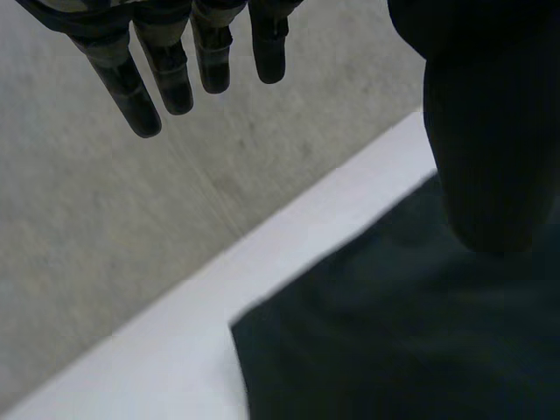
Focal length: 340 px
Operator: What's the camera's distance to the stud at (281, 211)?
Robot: I don't see any stud in this image.
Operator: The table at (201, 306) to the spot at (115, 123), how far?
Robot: Looks like 32.7 cm.
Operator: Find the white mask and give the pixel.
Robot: I don't see any white mask in this image.
